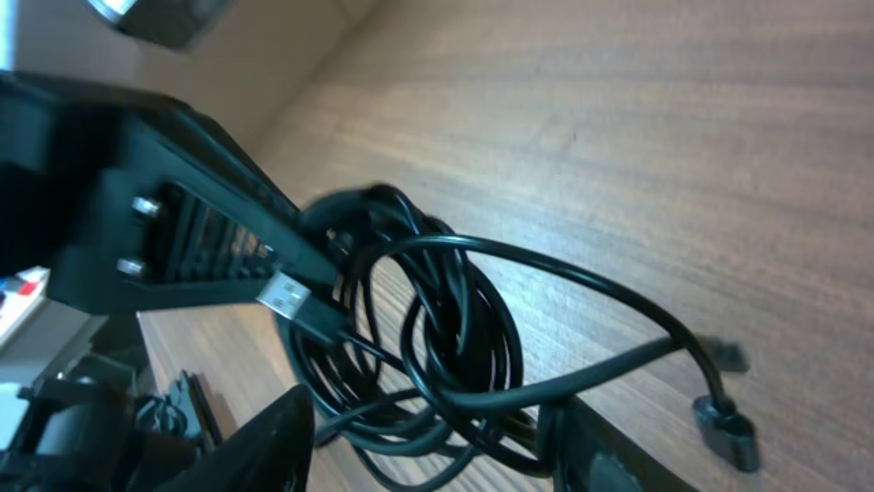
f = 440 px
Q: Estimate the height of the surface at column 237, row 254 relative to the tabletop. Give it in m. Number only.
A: 0.219
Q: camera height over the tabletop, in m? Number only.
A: 0.285
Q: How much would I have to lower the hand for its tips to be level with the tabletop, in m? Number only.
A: 0.203
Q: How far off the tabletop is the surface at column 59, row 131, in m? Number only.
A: 0.276
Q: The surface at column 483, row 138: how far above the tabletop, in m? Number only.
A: 0.000
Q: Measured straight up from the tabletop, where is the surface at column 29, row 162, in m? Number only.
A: 0.276
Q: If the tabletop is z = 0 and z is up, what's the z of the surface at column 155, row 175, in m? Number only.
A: 0.253
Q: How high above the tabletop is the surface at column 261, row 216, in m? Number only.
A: 0.225
